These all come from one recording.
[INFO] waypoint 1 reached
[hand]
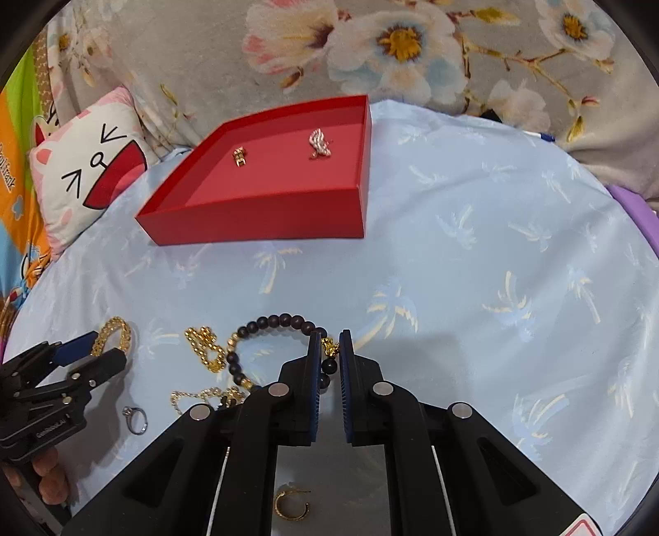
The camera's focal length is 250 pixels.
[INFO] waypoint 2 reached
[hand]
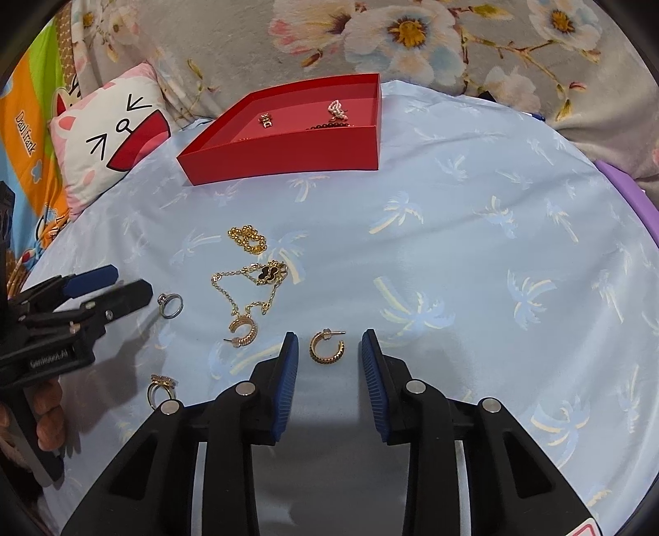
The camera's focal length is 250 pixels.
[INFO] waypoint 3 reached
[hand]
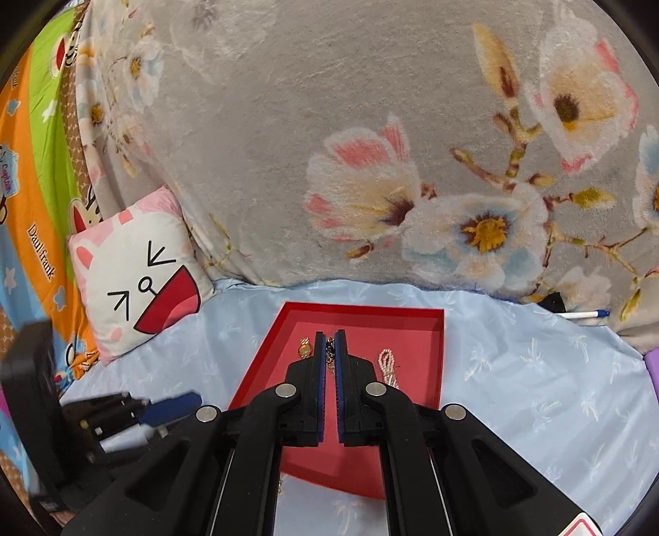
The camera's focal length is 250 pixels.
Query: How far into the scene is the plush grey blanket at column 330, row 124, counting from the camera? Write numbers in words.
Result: Twenty-seven centimetres
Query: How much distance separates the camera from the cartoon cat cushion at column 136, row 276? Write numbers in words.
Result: Forty-five centimetres
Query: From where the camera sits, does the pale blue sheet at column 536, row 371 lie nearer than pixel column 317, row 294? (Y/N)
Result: Y
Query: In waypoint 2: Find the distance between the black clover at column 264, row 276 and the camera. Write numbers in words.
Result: Seventeen centimetres
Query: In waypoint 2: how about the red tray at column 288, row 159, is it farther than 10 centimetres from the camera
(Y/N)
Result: Y
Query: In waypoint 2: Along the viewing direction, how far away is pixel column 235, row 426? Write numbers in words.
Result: Six centimetres
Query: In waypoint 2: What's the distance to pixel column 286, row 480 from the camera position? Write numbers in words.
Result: Nine centimetres
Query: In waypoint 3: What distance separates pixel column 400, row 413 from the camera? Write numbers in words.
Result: Seven centimetres
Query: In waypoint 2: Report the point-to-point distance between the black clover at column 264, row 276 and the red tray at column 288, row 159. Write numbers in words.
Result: Fourteen centimetres
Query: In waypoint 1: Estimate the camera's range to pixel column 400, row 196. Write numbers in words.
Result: Twenty-three centimetres
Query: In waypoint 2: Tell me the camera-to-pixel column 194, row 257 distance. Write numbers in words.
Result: Nineteen centimetres
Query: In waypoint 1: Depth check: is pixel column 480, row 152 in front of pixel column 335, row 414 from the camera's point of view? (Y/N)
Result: N
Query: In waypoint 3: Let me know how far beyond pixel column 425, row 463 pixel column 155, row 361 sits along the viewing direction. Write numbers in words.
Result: Thirty-eight centimetres
